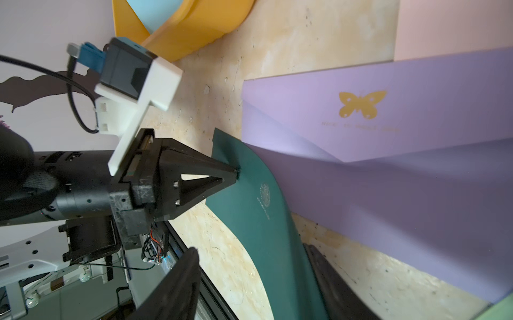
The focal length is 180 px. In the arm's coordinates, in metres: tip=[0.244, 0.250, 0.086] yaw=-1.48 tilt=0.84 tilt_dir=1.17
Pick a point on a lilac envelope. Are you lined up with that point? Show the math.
Lilac envelope: at (387, 158)
Spot straight below the gripper: (315, 212)
Error right in the image ≈ 0.045 m
Error up in the image ≈ 0.047 m
Image right, in the arm's axes = (cos(yaw), sin(yaw)) = (cos(-1.48), sin(-1.48)) = (0.091, -0.996)
Image up, in the arm's axes = (-sin(yaw), cos(yaw)) = (0.996, 0.091)
Move = error right * image right + error up * image up = 0.045 * (0.091, -0.996) + 0.047 * (0.996, 0.091) = (0.051, -0.041) m
Goal = tip + move = (0.244, 0.250) + (0.051, -0.041) = (0.295, 0.209) m
Length of the move = sqrt(0.051^2 + (-0.041)^2) = 0.065 m
Lined up (within 0.02 m)? 0.065 >= 0.02, so no
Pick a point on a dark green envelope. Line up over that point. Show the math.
Dark green envelope: at (248, 206)
Spot straight below the gripper: (315, 212)
Error right in the image ≈ -0.077 m
Error up in the image ≈ -0.015 m (measured in the arm's xy plane; from this camera angle, the point appears above the landing spot)
Image right, in the arm's axes = (cos(yaw), sin(yaw)) = (cos(-1.48), sin(-1.48)) = (0.091, -0.996)
Image up, in the arm's axes = (-sin(yaw), cos(yaw)) = (0.996, 0.091)
Move = error right * image right + error up * image up = -0.077 * (0.091, -0.996) + (-0.015) * (0.996, 0.091) = (-0.022, 0.075) m
Goal = tip + move = (0.244, 0.250) + (-0.022, 0.075) = (0.222, 0.325) m
Length of the move = sqrt((-0.022)^2 + 0.075^2) = 0.078 m
Lined up before the move (within 0.02 m)? 0.078 >= 0.02, so no
